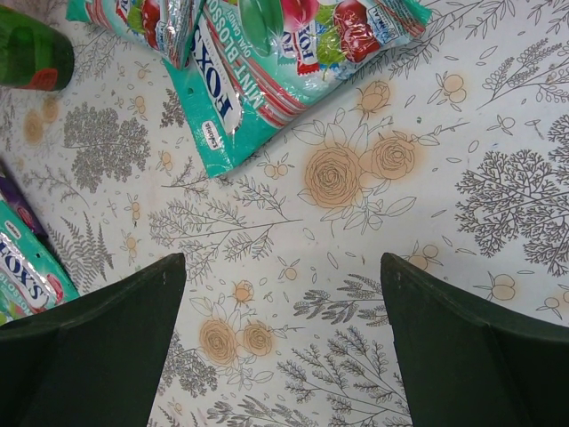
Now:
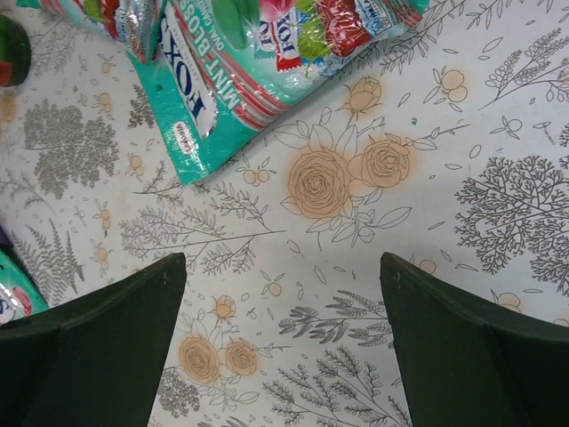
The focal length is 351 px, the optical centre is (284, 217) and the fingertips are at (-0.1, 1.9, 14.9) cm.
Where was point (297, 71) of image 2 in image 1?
[315, 75]
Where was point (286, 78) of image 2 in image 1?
[305, 81]
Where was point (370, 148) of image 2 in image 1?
[379, 144]
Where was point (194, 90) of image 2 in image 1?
[222, 92]
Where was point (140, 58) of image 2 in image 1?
[175, 64]
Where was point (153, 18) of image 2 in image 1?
[188, 29]
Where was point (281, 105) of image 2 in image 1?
[300, 105]
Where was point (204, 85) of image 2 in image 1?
[231, 88]
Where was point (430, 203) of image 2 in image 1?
[433, 193]
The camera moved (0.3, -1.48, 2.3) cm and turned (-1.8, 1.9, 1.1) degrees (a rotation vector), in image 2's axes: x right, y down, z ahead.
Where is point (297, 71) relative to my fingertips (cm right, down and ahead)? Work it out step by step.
In image 1: (315, 75)
Lens distortion: small
Without the rotation = (315, 75) rotated by (1.8, -1.9, -1.1) degrees = (301, 62)
Shift in y = 62 - 71 = -9 px, too small to triangulate
Depth: about 18.3 cm
Right of the camera = (x - centre x) * depth / focal length = (297 - 284) * 18.3 / 351 = 0.7 cm
Down from the camera = (y - centre y) * depth / focal length = (71 - 217) * 18.3 / 351 = -7.6 cm
Offset = (right, down, depth) - fingertips = (0.7, -7.6, 18.3) - (-0.1, 1.9, 14.9) = (0.8, -9.5, 3.4) cm
Between the fingers? no
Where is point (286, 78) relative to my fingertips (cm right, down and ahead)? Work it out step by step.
In image 1: (305, 81)
Lens distortion: small
Without the rotation = (305, 81) rotated by (1.8, -1.9, -1.1) degrees = (291, 68)
Shift in y = 68 - 78 = -10 px
Pixels from centre = 68 - 217 = -149 px
Depth = (focal length * move down - pixels from centre * move ahead) / shift = (351 * (-1.48) - (-149) * 2.3) / (-10) = (-519.48 - (-342.7)) / (-10) = -176.78 / (-10) = 17.7 cm
Right of the camera = (x - centre x) * depth / focal length = (286 - 284) * 17.7 / 351 = 0.1 cm
Down from the camera = (y - centre y) * depth / focal length = (78 - 217) * 17.7 / 351 = -7.0 cm
Offset = (right, down, depth) - fingertips = (0.1, -7.0, 17.7) - (-0.1, 1.9, 14.9) = (0.2, -8.9, 2.8) cm
Between the fingers? no
